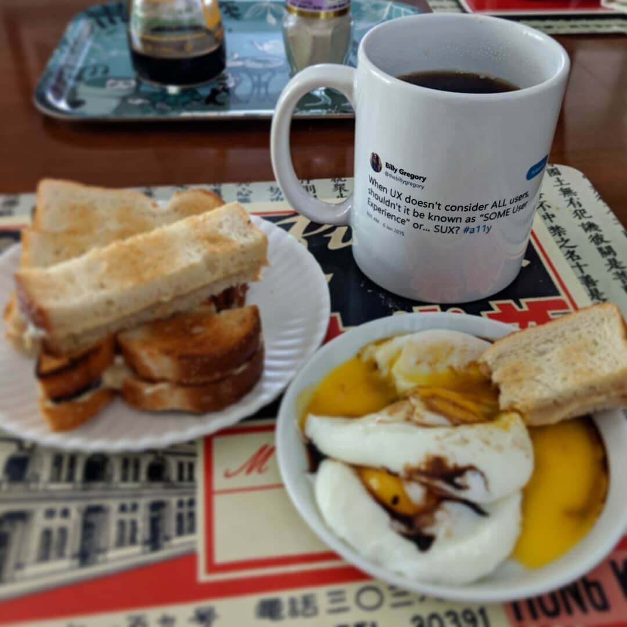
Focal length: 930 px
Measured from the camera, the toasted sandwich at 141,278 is 32.9cm away.
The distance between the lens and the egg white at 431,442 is 30.6cm.
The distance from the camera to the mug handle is 38.7cm.
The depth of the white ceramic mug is 34.1cm.
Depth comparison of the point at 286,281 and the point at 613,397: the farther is the point at 286,281.
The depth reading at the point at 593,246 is 43.2cm.
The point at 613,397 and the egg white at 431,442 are 7.1cm apart.
